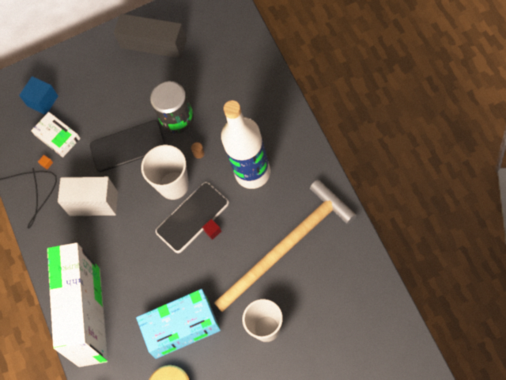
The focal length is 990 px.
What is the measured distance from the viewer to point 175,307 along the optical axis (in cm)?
194.9

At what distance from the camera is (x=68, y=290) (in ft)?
6.171

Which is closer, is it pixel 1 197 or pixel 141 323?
pixel 141 323

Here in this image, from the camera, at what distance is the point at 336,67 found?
294.9cm

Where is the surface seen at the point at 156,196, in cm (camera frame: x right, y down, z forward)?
(-20.5, 1.4, 211.3)

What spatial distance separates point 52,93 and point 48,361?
864 mm

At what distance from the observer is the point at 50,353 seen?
107.40 inches

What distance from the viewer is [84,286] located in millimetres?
1911

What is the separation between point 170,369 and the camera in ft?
6.336

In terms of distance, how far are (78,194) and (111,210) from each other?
82 mm

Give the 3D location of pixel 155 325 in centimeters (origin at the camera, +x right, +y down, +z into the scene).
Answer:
(-19.2, 26.6, 194.1)

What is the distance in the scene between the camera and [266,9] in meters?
3.056

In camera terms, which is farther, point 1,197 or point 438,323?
point 438,323

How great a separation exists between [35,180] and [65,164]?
0.072 meters

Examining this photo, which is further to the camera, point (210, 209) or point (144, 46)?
point (144, 46)

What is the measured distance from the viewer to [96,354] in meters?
1.924

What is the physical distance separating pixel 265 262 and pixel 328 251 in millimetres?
132
